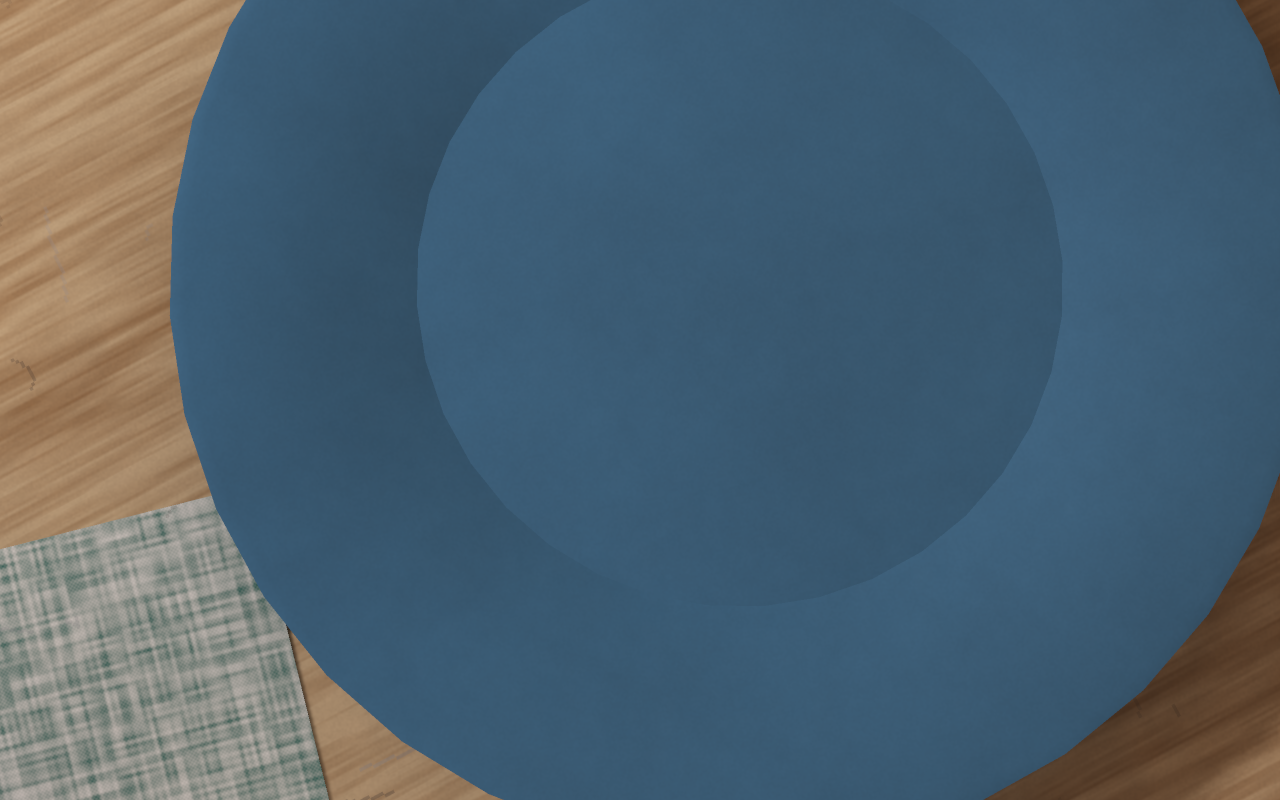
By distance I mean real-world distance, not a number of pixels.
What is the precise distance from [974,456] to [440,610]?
117 millimetres

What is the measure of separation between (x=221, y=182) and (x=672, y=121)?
96 millimetres

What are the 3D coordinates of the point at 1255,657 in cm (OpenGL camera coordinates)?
(13.0, -5.5, -73.6)

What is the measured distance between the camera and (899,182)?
73.8 cm

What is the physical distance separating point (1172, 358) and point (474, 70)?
160 millimetres

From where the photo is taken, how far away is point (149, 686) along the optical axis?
735 millimetres

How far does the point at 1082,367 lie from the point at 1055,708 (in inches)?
2.86

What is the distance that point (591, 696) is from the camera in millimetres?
723

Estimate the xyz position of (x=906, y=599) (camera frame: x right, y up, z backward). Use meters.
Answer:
(0.056, -0.042, -0.729)

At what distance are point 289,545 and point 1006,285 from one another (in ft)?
0.528

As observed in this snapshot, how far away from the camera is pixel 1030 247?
0.737 m

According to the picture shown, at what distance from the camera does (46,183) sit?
29.23 inches

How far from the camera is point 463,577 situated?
726mm

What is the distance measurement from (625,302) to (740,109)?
48mm

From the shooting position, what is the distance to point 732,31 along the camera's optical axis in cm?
74.0

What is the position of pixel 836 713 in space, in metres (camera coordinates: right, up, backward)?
(0.041, -0.065, -0.723)

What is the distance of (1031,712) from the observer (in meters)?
0.719

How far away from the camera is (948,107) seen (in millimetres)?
739
